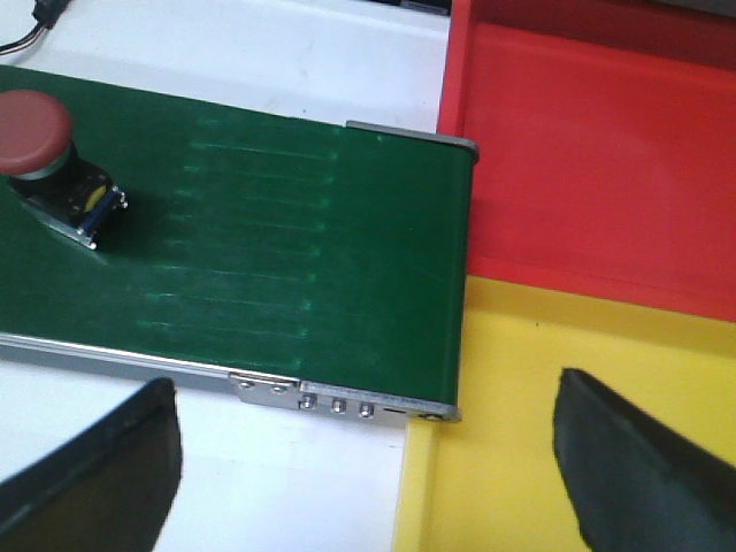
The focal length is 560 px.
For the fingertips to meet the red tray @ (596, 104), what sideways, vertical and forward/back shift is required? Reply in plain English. The move is 6.8 in right, 1.2 in up and 14.1 in forward.
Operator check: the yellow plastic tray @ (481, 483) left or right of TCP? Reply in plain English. My answer: right.
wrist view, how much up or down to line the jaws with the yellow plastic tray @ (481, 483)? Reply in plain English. Just 6.3 in down.
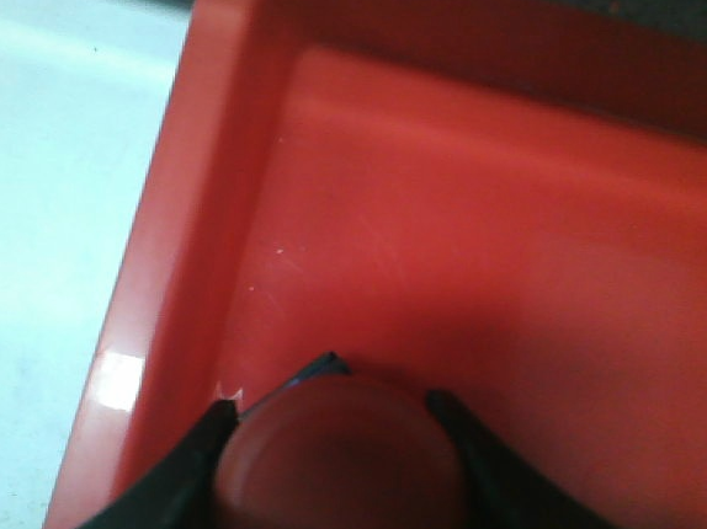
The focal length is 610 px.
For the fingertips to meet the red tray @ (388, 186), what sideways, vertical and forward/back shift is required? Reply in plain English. The move is 0.5 in right, 1.4 in up and 2.8 in forward.
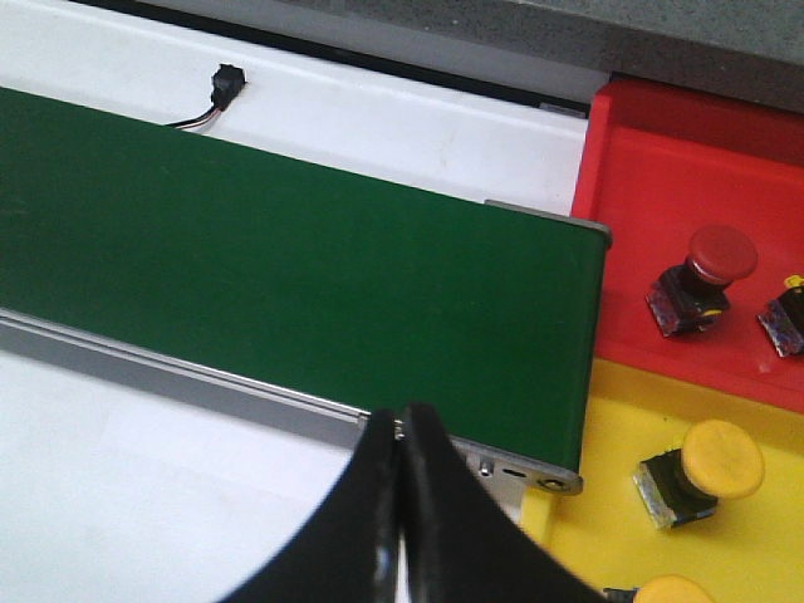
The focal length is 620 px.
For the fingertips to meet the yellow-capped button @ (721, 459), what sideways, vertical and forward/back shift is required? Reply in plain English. The move is 5.9 in right, 4.3 in down and 6.0 in forward.
